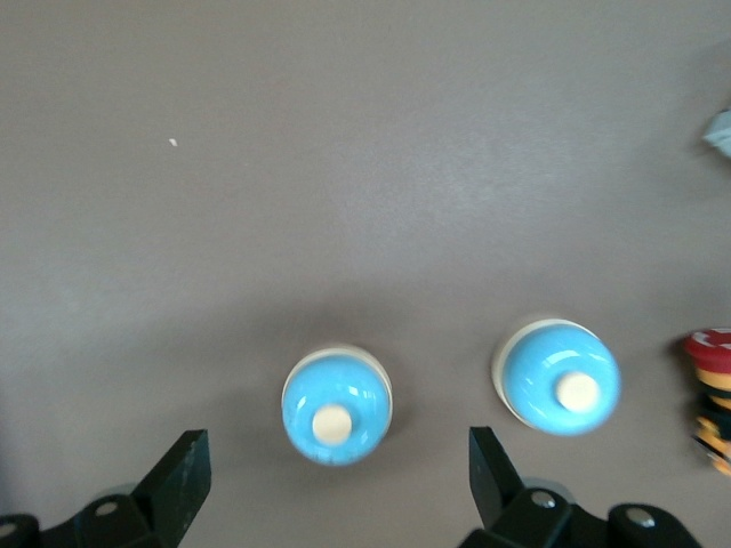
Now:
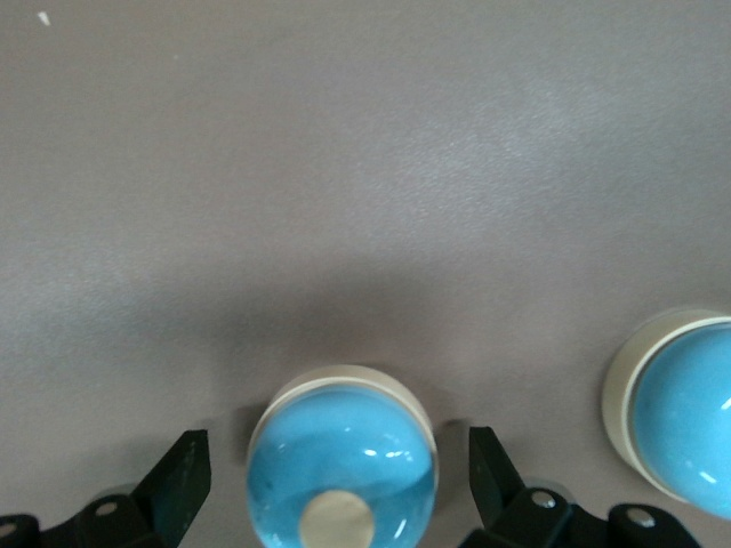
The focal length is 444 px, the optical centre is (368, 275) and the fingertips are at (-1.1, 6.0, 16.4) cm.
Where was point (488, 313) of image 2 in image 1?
[425, 316]
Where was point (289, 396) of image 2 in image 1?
[307, 362]
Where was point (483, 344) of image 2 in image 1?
[422, 334]
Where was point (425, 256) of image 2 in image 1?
[388, 281]
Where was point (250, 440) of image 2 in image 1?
[282, 389]
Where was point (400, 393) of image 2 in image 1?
[371, 360]
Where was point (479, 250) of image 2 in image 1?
[419, 279]
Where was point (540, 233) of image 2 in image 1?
[456, 269]
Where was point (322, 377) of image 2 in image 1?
[326, 350]
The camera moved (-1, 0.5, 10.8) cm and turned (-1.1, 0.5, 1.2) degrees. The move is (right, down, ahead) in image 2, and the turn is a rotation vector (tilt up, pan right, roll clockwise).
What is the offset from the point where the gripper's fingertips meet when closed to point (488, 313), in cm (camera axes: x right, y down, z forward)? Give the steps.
Match in image 1: (425, 316)
Lens distortion: small
Corrected for the turn = (425, 316) rotated by (1.1, -0.5, -1.2) degrees = (422, 306)
Parallax in x = 422 − 488 = -66 px
Pixels from centre = 422 − 368 = 54 px
Depth = (focal length × move right − pixels from centre × move ahead) / parallax = (444 × (-1) − 54 × 10.8) / (-66) = (-444 − 583.2) / (-66) = -1027.2 / (-66) = 15.6 cm
Right of the camera = (x − centre x) × depth / focal length = (488 − 368) × 15.6 / 444 = 4.2 cm
Down from the camera = (y − centre y) × depth / focal length = (313 − 275) × 15.6 / 444 = 1.3 cm
From the fingertips = (right, down, depth) − fingertips = (4.2, 1.3, 15.6) − (-1.1, 6.0, 16.4) = (5.3, -4.7, -0.8) cm
Is that point where the fingertips would close? no
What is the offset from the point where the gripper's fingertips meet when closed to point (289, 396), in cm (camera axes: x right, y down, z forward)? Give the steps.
Match in image 1: (307, 362)
Lens distortion: small
Corrected for the turn = (307, 362) rotated by (1.1, -0.5, -1.2) degrees = (305, 355)
Parallax in y = 355 − 396 = -41 px
Pixels from centre = 355 − 275 = 80 px
Depth = (focal length × move down − pixels from centre × move ahead) / parallax = (444 × 0.5 − 80 × 10.8) / (-41) = (222 − 864) / (-41) = -642 / (-41) = 15.7 cm
Right of the camera = (x − centre x) × depth / focal length = (289 − 368) × 15.7 / 444 = -2.8 cm
Down from the camera = (y − centre y) × depth / focal length = (396 − 275) × 15.7 / 444 = 4.3 cm
From the fingertips = (right, down, depth) − fingertips = (-2.8, 4.3, 15.7) − (-1.1, 6.0, 16.4) = (-1.7, -1.7, -0.7) cm
Is that point where the fingertips would close? maybe
